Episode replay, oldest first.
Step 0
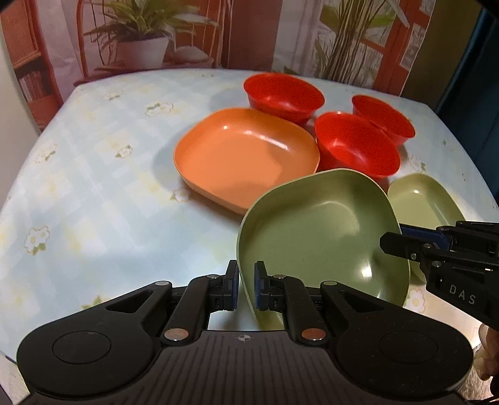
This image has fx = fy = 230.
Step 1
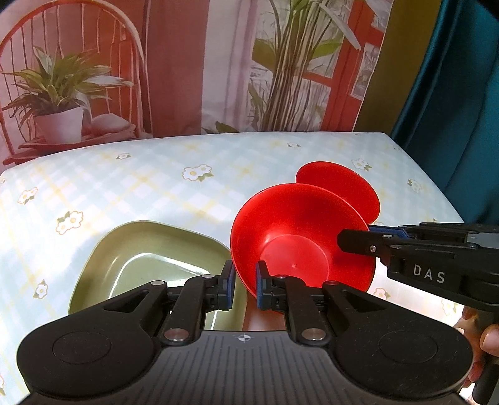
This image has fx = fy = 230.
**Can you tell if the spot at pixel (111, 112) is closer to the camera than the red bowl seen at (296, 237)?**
No.

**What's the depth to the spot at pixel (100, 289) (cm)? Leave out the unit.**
18.2

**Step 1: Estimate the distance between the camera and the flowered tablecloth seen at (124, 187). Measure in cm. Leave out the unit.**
30.5

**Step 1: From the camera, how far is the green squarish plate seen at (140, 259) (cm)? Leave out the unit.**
21.8

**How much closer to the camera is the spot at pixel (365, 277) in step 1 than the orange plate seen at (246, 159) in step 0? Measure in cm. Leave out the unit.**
11.7

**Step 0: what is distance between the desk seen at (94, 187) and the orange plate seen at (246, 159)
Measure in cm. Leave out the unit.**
19.2

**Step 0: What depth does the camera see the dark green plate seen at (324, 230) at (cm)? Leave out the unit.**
18.3

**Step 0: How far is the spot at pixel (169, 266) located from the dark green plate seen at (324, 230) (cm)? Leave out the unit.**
13.9

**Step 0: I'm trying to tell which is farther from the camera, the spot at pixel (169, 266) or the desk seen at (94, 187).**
desk seen at (94, 187)

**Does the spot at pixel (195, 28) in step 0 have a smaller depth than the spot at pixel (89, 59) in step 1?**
No.

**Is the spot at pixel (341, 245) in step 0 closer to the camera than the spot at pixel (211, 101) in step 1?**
Yes.

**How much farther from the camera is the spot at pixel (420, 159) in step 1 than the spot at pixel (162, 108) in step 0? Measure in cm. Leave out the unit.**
16.9

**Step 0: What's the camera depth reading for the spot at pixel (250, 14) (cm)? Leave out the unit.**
39.0

